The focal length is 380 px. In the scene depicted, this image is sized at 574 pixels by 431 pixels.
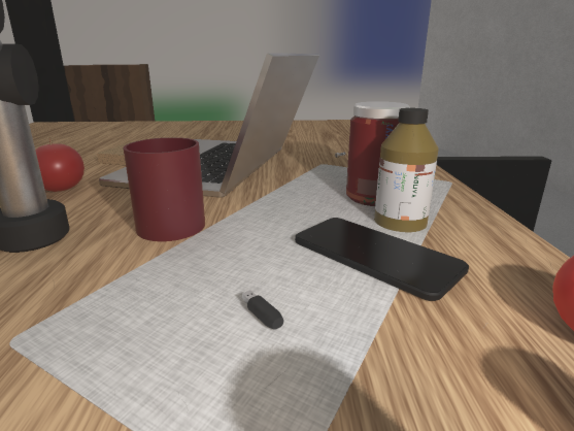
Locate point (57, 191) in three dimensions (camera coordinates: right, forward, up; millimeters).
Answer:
(-346, 559, 37)

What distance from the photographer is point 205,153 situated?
29.09 inches

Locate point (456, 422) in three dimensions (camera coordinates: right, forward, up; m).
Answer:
(0.093, 0.218, -0.114)

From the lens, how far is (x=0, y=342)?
268 millimetres

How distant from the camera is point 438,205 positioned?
0.517 metres

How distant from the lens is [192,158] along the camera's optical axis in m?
0.403

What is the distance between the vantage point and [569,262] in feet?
0.913

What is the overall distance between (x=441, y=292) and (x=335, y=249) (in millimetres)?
106

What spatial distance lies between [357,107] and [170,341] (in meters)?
0.355

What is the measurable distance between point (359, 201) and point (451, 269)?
0.186m

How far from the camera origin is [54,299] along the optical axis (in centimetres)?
31.6

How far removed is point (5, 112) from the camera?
352 millimetres

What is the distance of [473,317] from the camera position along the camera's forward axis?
30.3cm

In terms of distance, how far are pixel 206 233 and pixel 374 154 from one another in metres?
0.229

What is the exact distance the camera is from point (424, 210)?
0.435 meters

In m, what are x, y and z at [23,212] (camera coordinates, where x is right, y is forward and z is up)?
(-0.276, 0.388, 0.003)

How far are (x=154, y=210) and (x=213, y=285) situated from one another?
0.120 meters

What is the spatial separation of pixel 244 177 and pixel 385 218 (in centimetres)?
25.8
